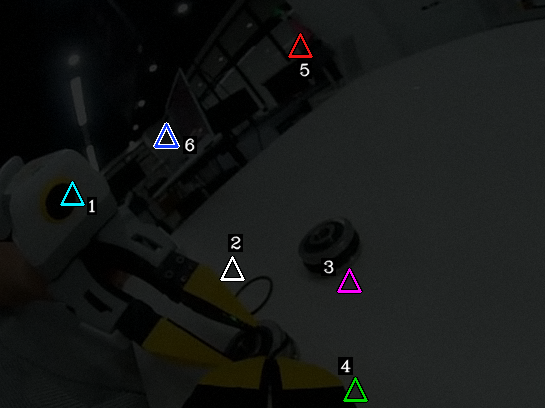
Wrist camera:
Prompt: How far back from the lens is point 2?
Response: The depth is 10.6 inches.

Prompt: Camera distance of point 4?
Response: Somewhere near 3.7 inches.

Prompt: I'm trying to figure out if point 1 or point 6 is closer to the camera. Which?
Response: It's point 1.

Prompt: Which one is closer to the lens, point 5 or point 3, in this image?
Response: Point 3, by the look of it.

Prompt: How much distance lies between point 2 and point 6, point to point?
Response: roughly 203.6 inches

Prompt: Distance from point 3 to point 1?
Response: approx 7.0 inches

